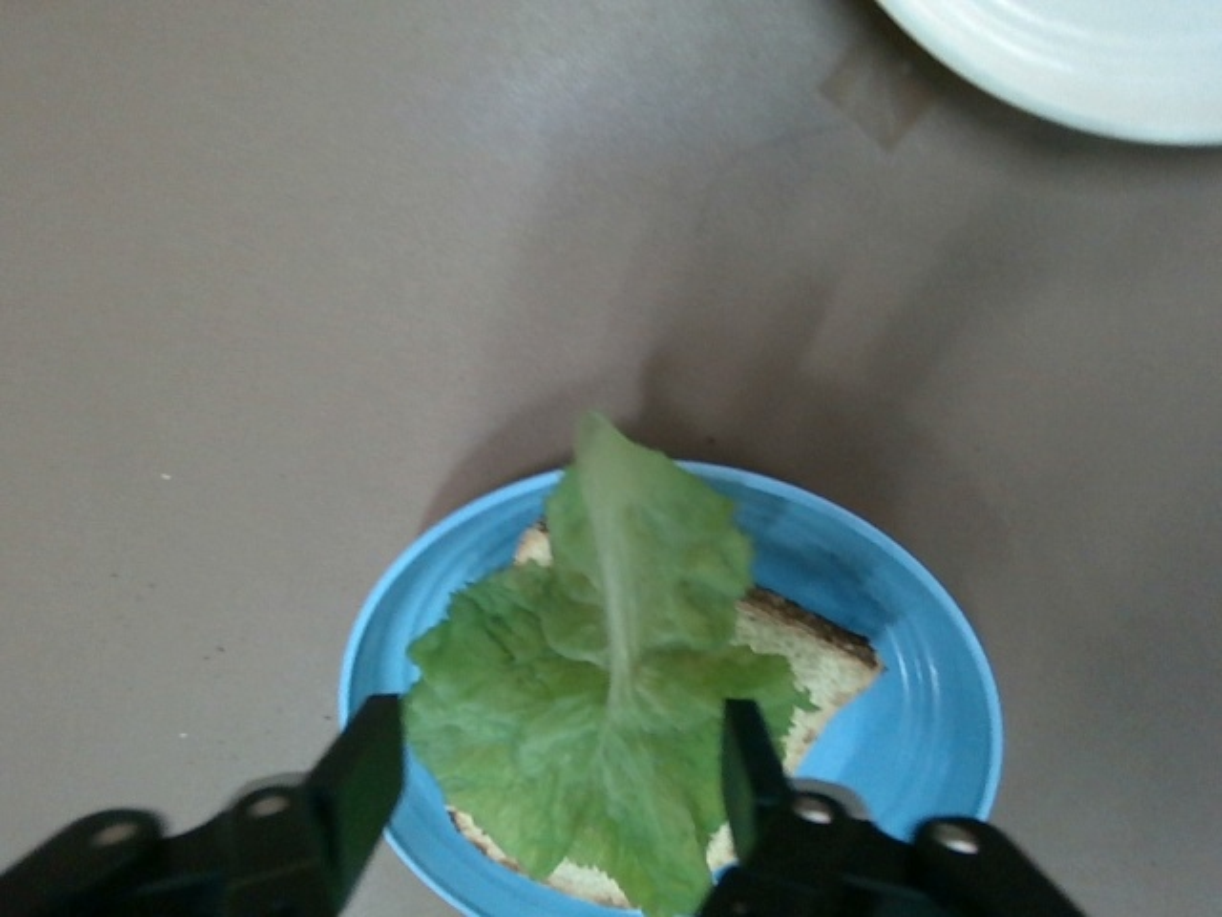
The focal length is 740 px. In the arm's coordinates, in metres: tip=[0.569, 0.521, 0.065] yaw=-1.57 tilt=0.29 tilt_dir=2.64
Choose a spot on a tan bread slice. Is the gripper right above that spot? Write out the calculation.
Tan bread slice: at (810, 660)
Going straight down, the gripper lands at: (569, 720)
Error right in the image ≈ 0.062 m
Error up in the image ≈ -0.020 m (as if seen from straight overhead; perspective puts the point's pixel above the landing spot)
Image right, in the arm's axes = (cos(yaw), sin(yaw)) = (cos(-1.57), sin(-1.57)) = (0.001, -1.000)
Image up, in the arm's axes = (-sin(yaw), cos(yaw)) = (1.000, 0.001)
Move = error right × image right + error up × image up = 0.062 × (0.001, -1.000) + (-0.020) × (1.000, 0.001) = (-0.020, -0.062) m
New position = tip + move = (0.569, 0.521) + (-0.020, -0.062) = (0.549, 0.459) m
Distance to move = √((-0.020)² + (-0.062)²) = 0.065 m
Lined up (within 0.02 m)? 0.065 ≥ 0.02, so no
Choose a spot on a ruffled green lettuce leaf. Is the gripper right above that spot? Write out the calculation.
Ruffled green lettuce leaf: at (611, 709)
Going straight down, the gripper lands at: (569, 720)
Error right in the image ≈ 0.010 m
Error up in the image ≈ 0.004 m
Image right, in the arm's axes = (cos(yaw), sin(yaw)) = (cos(-1.57), sin(-1.57)) = (0.001, -1.000)
Image up, in the arm's axes = (-sin(yaw), cos(yaw)) = (1.000, 0.001)
Move = error right × image right + error up × image up = 0.010 × (0.001, -1.000) + 0.004 × (1.000, 0.001) = (0.004, -0.010) m
New position = tip + move = (0.569, 0.521) + (0.004, -0.010) = (0.573, 0.511) m
Distance to move = √(0.004² + (-0.010)²) = 0.011 m
Lined up (within 0.02 m)? 0.011 < 0.02, so yes
